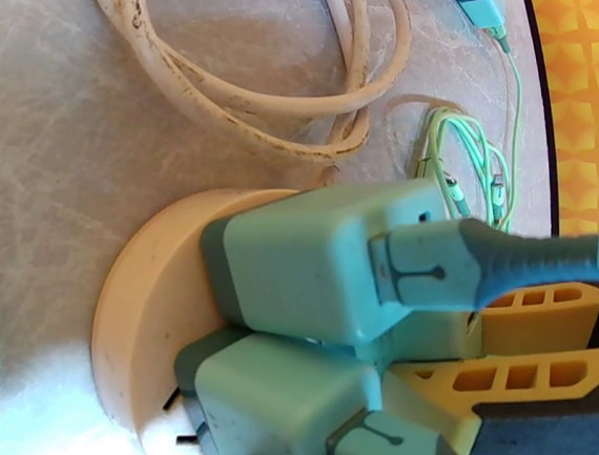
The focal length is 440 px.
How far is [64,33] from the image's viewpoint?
10.2 centimetres

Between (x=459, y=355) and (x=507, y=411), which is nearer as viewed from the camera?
(x=507, y=411)

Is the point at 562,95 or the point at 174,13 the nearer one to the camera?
the point at 174,13

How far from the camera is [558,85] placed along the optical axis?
18.04 inches

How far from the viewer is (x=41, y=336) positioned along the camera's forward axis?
10.3 cm

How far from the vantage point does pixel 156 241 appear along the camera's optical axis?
11.2cm

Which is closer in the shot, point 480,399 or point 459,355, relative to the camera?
point 480,399

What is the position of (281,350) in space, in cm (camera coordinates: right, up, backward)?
(-0.4, -2.6, -9.3)

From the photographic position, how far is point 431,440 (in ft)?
0.229

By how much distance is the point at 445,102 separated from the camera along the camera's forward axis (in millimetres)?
248

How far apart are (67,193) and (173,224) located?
32 millimetres

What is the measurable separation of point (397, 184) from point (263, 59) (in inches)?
3.40

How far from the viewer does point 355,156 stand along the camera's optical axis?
0.191 metres

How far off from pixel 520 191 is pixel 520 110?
73mm

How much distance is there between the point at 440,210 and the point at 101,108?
94 mm

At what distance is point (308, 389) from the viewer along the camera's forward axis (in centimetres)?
7.8

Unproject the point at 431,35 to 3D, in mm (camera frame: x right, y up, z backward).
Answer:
(78, 115, -237)

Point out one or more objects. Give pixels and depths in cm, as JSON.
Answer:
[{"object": "socket", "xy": [141, 318], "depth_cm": 9.7}]
